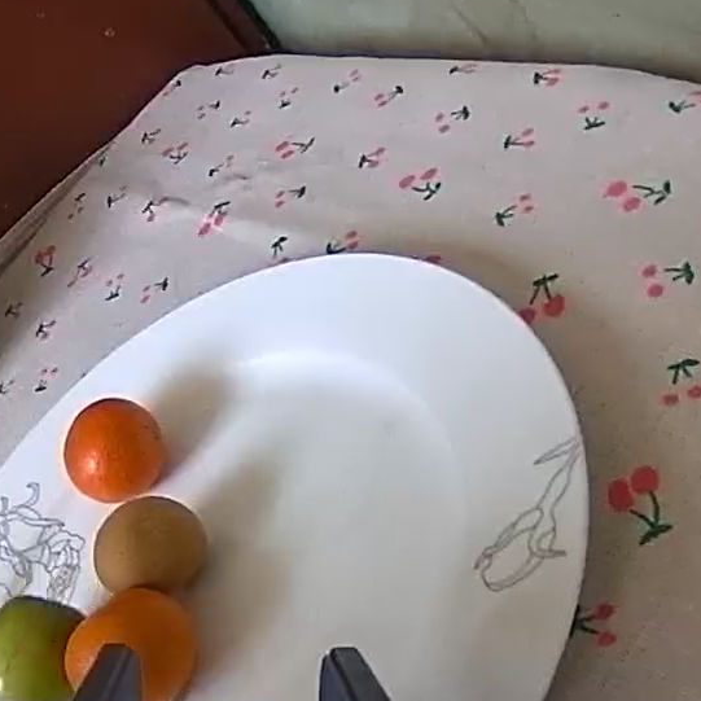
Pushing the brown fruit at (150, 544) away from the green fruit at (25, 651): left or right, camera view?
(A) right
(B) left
A
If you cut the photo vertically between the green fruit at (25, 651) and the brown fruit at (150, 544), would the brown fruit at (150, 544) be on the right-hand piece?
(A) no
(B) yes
B
